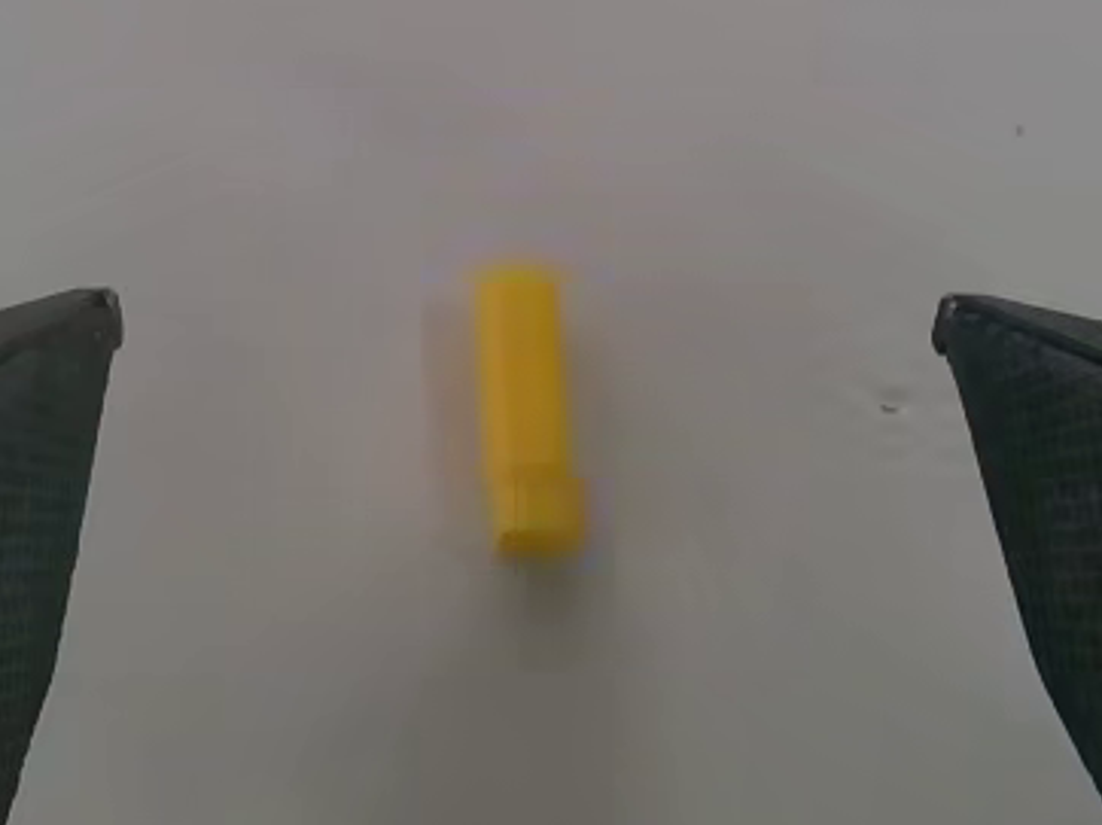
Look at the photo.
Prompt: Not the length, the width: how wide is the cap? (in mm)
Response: 10 mm

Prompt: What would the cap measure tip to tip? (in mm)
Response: 34 mm

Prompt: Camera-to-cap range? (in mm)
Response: 134 mm

